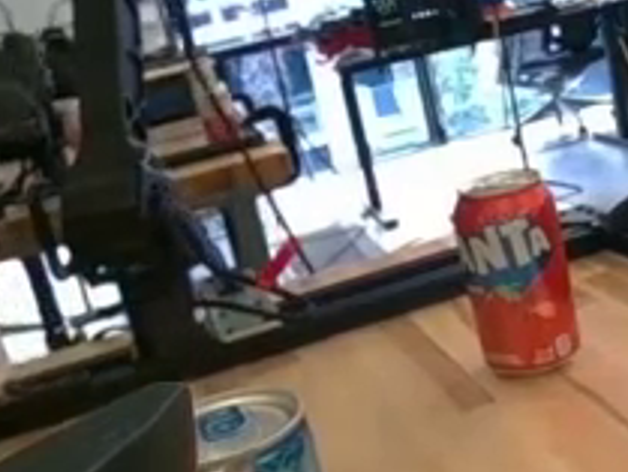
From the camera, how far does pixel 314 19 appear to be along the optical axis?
13.386ft

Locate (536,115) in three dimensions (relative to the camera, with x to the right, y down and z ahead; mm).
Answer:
(977, -525, 4192)

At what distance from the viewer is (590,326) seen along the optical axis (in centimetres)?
66.6

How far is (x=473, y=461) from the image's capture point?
527 millimetres

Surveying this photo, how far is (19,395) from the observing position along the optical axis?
760 millimetres

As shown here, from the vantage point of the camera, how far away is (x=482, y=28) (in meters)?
3.757

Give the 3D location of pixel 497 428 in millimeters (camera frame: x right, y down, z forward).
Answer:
(107, 112, 554)

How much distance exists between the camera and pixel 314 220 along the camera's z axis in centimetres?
367.2

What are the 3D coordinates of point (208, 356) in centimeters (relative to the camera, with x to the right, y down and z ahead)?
(-7.7, 9.3, 76.7)

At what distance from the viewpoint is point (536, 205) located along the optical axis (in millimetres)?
586

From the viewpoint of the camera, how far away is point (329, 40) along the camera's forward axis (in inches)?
150.55

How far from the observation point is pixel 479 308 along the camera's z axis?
617 mm
